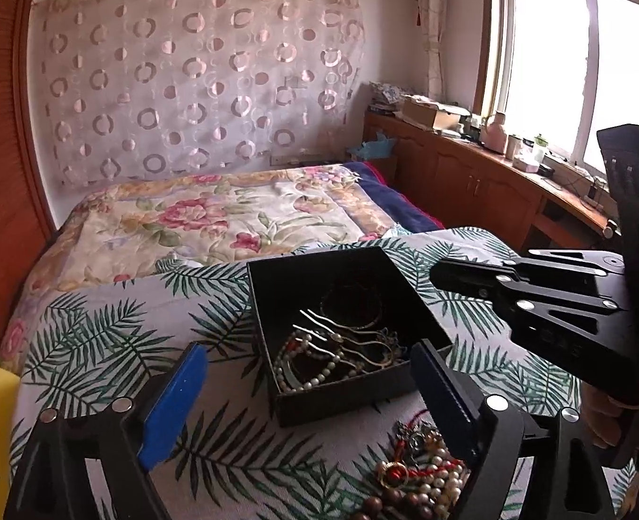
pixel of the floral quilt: 216,219
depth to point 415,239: 40.5 cm.
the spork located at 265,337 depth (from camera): Can't see any spork.
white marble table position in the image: No white marble table in this image.
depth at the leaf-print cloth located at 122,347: 21.6 cm.
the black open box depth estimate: 25.9 cm.
